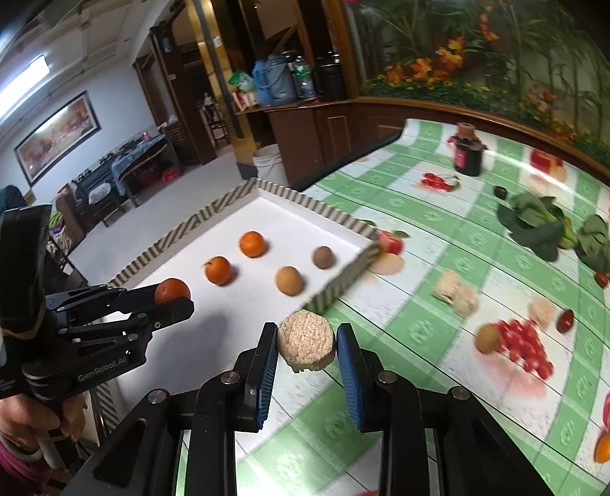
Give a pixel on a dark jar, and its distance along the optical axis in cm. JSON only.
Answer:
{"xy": [468, 153], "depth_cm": 33.8}

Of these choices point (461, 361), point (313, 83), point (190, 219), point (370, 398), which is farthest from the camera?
point (313, 83)

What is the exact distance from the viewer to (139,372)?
0.646 feet

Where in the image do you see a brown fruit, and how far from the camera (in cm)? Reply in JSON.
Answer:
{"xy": [487, 336], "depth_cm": 15.0}

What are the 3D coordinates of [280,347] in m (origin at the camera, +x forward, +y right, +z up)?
(0.109, -0.011, -0.047)

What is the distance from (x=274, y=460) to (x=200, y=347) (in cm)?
13.1

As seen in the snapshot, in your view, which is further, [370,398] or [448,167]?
[448,167]

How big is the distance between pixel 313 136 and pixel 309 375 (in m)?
1.452

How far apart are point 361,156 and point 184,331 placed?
17.30 inches

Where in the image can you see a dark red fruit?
(566, 319)

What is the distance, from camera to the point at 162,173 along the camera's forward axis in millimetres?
3319

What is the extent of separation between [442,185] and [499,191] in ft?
0.335

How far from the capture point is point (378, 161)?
1.465 ft

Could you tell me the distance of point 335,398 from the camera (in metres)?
0.162

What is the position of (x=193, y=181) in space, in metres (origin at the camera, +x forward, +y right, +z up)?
(2.937, -1.467, 0.899)

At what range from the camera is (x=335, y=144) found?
142.6cm

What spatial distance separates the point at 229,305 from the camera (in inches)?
9.66

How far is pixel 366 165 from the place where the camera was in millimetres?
439

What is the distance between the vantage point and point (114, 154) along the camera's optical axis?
10.470ft

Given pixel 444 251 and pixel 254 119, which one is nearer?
pixel 444 251

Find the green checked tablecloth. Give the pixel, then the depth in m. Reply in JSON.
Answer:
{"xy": [420, 332], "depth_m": 0.187}
